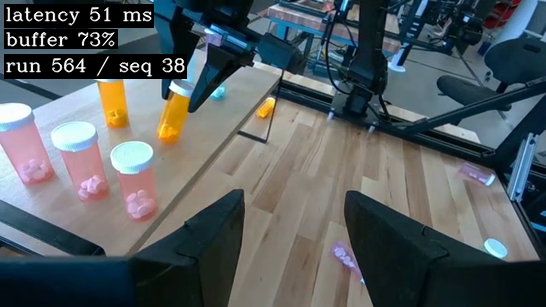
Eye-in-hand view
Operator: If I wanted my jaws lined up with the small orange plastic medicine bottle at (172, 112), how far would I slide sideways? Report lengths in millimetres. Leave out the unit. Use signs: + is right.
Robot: -114
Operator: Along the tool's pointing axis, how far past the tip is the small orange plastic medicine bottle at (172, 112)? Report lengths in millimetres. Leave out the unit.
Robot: 180
